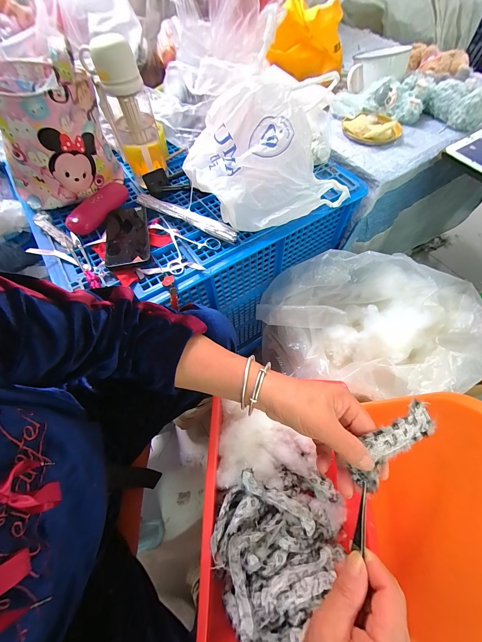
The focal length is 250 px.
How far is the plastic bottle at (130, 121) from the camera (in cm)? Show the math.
Opposite edges: (98, 36), (155, 171)
Actual size ≈ 29.1 cm
Size in the image = √((155 - 98)² + (171 - 36)²) = 147 px
Depth = focal length · actual size / size in the image = 250 · 29.1 / 147 = 49.5 cm
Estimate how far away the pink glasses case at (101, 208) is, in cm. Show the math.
Opposite edges: (71, 232), (122, 183)
Actual size ≈ 14.6 cm
Size in the image = √((122 - 71)² + (232 - 183)²) = 71 px
Depth = focal length · actual size / size in the image = 250 · 14.6 / 71 = 51.4 cm
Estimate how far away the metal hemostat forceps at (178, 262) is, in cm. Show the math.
Opposite edges: (143, 269), (205, 269)
Actual size ≈ 12.3 cm
Size in the image = 205 - 143 = 62 px
Depth = focal length · actual size / size in the image = 250 · 12.3 / 62 = 49.6 cm
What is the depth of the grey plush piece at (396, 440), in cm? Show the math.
Opposite edges: (425, 406), (352, 479)
Actual size ≈ 10.7 cm
Size in the image = √((425 - 352)² + (479 - 406)²) = 103 px
Depth = focal length · actual size / size in the image = 250 · 10.7 / 103 = 26.0 cm
